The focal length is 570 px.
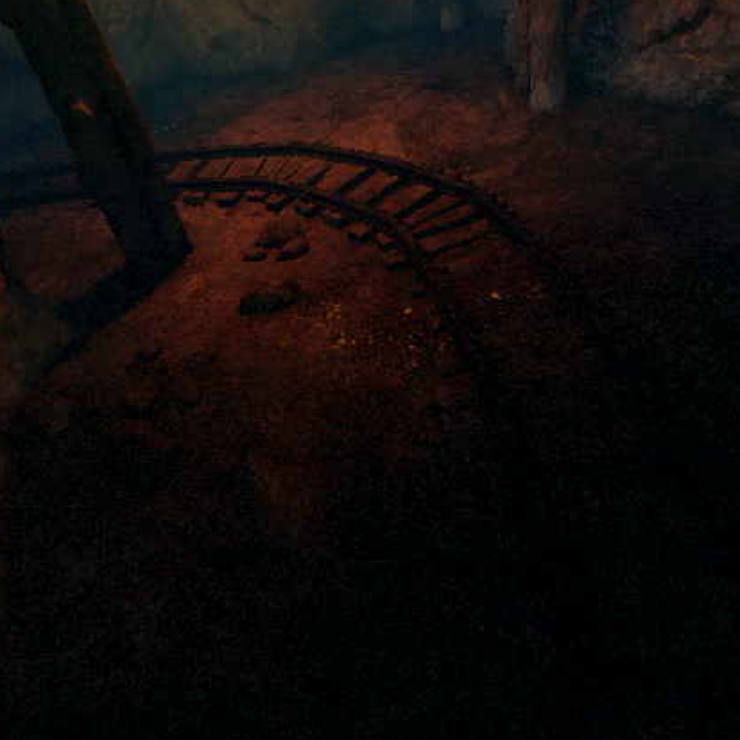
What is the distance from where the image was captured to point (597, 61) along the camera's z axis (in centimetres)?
571

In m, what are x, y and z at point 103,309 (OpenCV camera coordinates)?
(-2.22, -0.52, 4.58)

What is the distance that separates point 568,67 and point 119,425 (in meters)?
5.67

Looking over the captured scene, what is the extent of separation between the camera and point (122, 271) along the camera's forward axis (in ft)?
15.7

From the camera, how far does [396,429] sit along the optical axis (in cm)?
325

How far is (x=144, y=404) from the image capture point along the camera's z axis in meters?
3.37

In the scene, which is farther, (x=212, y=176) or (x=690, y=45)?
(x=212, y=176)

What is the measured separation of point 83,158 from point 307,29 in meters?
5.18

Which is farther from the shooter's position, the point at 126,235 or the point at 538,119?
the point at 538,119

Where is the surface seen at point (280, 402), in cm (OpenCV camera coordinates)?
(-54, 18, 342)

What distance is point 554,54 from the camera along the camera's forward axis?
5363 mm

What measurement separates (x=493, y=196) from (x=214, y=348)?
2498mm

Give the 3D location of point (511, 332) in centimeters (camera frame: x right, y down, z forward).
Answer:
(84, -24, 351)

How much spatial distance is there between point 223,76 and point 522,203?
6.01 meters

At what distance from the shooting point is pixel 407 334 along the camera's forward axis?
12.4 ft

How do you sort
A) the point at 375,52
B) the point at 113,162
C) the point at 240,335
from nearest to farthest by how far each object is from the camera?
the point at 240,335, the point at 113,162, the point at 375,52

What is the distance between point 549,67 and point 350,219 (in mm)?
2578

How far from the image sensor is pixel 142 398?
3381 mm

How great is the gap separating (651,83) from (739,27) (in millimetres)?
919

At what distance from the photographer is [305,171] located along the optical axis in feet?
18.0

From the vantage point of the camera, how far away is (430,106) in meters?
5.93

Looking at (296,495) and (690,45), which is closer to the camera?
(296,495)

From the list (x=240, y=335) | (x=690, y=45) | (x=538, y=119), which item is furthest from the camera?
(x=538, y=119)
